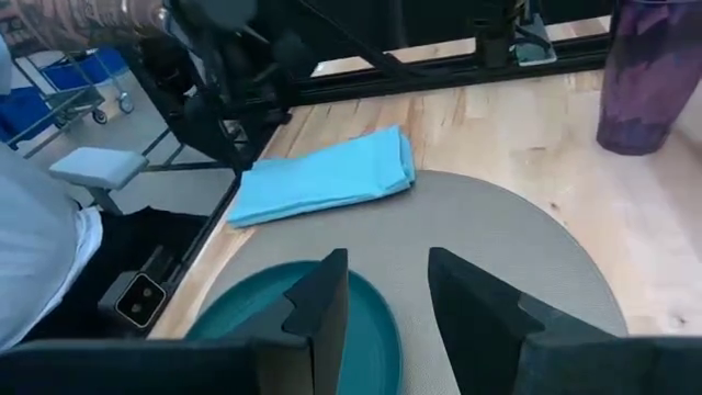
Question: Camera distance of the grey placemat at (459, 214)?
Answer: 14.9 in

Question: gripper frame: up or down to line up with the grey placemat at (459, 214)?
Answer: down

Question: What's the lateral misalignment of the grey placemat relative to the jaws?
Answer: 4.1 in right

